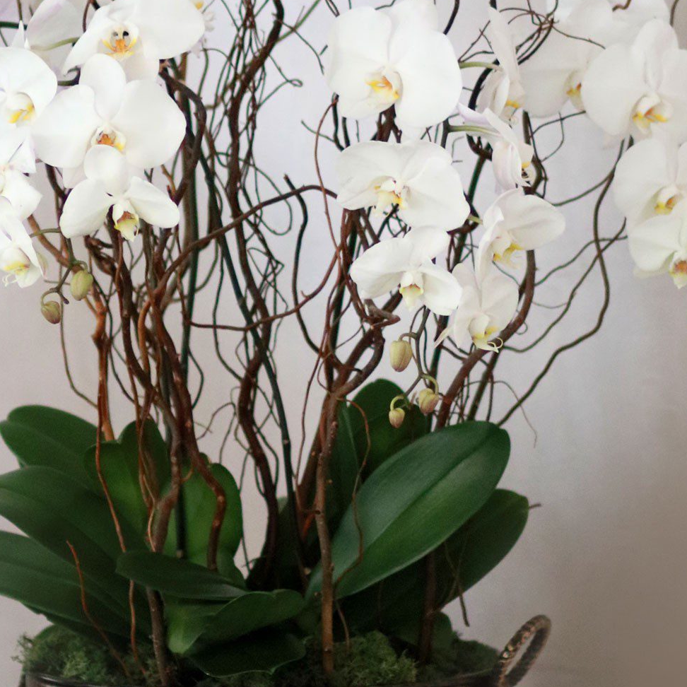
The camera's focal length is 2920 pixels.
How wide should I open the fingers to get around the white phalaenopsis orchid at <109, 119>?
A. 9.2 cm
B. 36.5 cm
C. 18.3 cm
A
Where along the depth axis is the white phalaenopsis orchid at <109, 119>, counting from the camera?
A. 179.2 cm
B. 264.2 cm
A
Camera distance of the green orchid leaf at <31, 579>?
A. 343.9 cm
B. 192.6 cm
B
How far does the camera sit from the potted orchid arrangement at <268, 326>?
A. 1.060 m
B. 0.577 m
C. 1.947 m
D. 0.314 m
C
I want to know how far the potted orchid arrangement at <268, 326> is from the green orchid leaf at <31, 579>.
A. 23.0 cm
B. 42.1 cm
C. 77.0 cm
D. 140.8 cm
A
